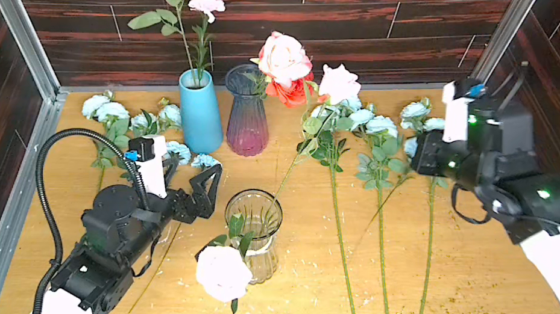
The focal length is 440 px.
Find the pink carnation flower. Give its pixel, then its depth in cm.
(210, 5), 90.4 cm
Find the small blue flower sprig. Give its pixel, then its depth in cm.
(120, 126), 109.3 cm
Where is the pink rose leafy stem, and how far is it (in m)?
(280, 56), 0.672 m
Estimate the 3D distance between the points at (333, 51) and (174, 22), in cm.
43.8
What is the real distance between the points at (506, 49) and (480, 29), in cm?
8.9
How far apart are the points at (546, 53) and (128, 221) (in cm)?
95.1
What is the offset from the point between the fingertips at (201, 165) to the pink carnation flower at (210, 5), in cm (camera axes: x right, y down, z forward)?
0.5, -31.6, 15.8
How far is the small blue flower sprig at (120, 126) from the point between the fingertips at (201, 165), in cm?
42.3
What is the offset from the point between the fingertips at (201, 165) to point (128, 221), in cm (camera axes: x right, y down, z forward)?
-7.4, 5.6, -18.7
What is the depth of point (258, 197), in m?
0.781
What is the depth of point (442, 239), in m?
0.954
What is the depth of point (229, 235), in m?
0.605
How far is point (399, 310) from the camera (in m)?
0.853
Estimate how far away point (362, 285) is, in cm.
88.7
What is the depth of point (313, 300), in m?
0.862
